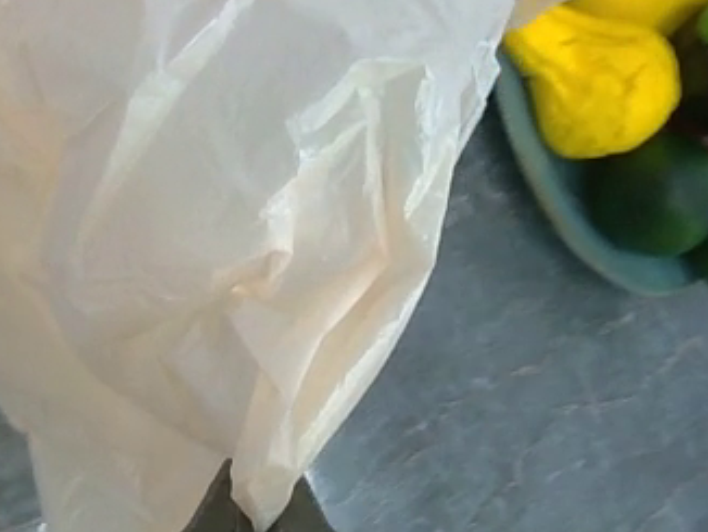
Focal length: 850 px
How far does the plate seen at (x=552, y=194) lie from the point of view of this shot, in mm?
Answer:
418
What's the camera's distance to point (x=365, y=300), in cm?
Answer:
13.6
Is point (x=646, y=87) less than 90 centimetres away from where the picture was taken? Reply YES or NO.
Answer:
YES
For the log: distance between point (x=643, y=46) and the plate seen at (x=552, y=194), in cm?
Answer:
7.3
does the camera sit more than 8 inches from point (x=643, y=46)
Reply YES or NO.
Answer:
YES
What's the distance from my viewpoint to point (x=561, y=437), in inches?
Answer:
16.8
